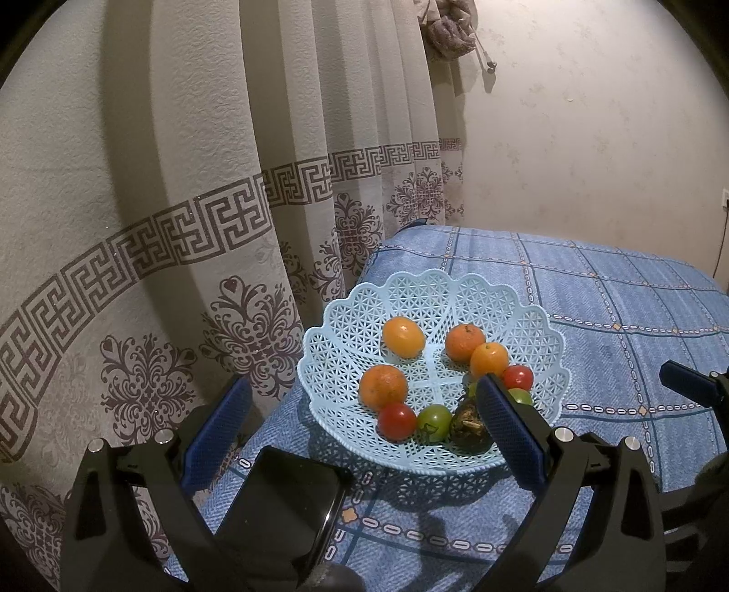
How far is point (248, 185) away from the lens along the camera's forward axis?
0.189 m

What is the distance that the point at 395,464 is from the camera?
137 mm

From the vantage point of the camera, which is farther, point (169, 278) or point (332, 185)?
point (332, 185)

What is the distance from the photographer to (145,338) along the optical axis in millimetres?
198

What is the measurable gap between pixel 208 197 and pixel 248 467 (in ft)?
0.688

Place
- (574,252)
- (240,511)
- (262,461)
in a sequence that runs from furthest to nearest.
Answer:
(574,252) > (262,461) > (240,511)

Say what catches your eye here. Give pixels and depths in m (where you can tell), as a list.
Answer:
- plain wall [592, 137]
- black phone [292, 497]: 0.158 m
- basket [542, 337]: 0.206 m
- cream curtain [182, 182]: 0.159 m

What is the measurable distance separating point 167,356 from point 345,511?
0.696 ft

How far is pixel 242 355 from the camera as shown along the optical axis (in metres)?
0.239

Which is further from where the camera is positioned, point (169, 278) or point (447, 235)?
point (447, 235)

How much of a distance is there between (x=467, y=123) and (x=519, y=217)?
0.442 metres

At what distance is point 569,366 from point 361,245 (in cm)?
36.6

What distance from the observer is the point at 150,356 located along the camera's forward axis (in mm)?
203

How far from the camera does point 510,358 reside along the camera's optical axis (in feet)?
0.758

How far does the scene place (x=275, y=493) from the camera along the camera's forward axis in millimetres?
160

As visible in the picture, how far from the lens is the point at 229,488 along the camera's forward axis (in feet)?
0.541

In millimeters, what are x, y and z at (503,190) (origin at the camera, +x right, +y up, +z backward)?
(575, 443, -978)

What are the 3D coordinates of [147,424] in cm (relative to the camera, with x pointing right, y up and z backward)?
(-19.6, -11.5, -18.1)
